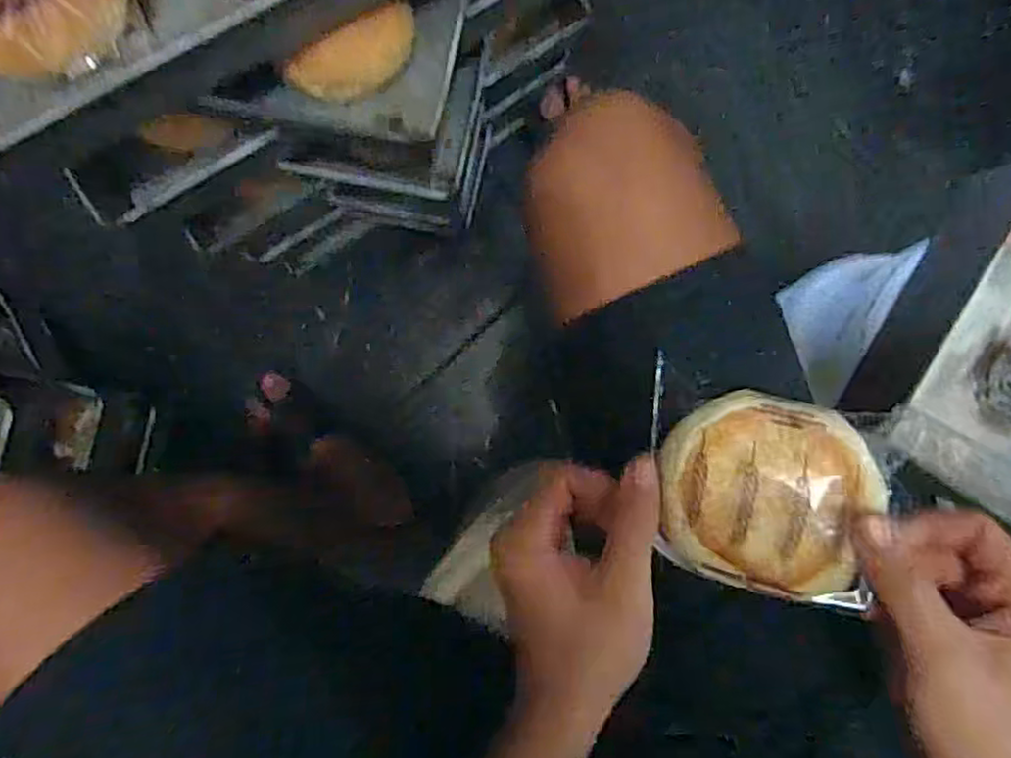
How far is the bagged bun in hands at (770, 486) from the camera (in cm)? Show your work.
Edges: (651, 446), (888, 510)
True size ≈ 11.8 cm
Size in pixels = √((888 − 651)² + (510 − 446)²) = 245 px
Focal length ≈ 670 px
Depth = focal length × true size / size in pixels = 670 × 11.8 / 245 = 32.3 cm
